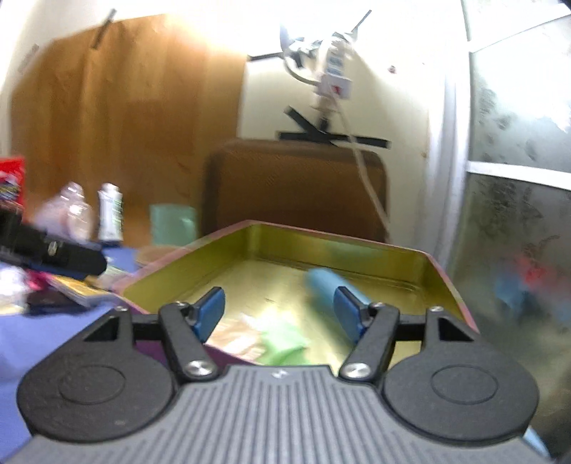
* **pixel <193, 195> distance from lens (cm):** 52
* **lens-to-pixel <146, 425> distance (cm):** 4
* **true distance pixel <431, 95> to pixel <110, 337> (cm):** 64
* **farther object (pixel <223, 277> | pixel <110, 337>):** pixel <223, 277>
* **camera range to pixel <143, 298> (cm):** 21
